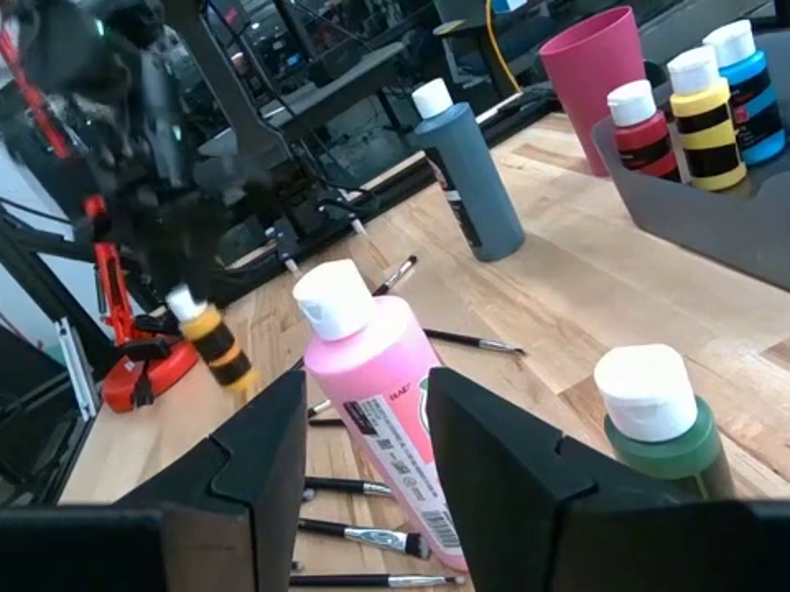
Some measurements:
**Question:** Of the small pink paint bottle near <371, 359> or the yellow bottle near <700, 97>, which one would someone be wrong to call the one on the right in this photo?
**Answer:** The small pink paint bottle.

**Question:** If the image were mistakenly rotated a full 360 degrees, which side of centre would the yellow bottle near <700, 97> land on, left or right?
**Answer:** Right.

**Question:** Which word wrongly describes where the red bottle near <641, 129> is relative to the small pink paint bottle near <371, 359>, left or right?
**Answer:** Left.

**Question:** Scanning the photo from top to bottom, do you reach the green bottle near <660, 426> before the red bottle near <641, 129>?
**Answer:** No.

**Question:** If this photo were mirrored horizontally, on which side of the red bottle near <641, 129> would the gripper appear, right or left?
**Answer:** Right.

